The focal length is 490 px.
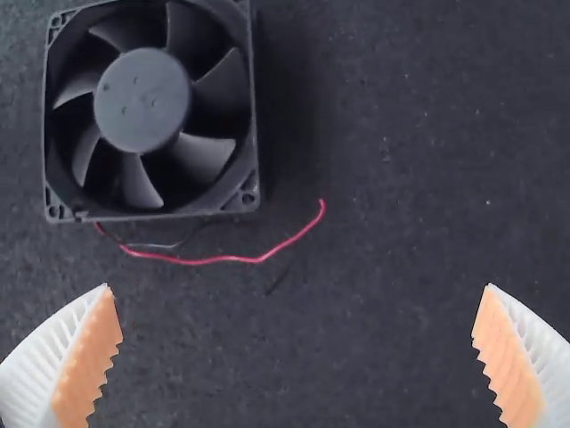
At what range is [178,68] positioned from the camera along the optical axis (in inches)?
7.02

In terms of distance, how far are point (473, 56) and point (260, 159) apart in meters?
0.116

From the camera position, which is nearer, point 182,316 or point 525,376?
point 525,376

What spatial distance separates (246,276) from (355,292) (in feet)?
0.160

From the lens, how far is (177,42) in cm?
18.0

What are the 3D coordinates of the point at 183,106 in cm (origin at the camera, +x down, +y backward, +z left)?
(-4.5, -17.9, 4.2)

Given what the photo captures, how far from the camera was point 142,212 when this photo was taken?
0.184 m

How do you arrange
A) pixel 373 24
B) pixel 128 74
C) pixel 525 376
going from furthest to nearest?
pixel 373 24, pixel 128 74, pixel 525 376

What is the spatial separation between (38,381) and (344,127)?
16.3 cm

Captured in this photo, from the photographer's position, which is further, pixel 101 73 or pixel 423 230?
pixel 423 230

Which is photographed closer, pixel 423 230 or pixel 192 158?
pixel 192 158

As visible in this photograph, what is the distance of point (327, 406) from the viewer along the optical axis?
0.717 ft

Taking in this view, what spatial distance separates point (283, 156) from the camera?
0.211 m

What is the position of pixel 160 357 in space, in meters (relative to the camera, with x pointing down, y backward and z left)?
(0.062, -0.217, 0.062)

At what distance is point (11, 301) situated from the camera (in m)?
0.215

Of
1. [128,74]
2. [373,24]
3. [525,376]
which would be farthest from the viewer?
[373,24]

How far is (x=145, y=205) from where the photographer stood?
0.187 m

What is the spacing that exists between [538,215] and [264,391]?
0.157 metres

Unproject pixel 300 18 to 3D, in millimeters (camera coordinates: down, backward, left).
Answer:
(-94, -207, -4)

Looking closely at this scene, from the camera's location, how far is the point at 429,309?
0.216m

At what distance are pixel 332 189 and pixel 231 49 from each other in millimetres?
74

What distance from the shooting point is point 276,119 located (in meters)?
0.210

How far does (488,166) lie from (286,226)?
0.322 feet
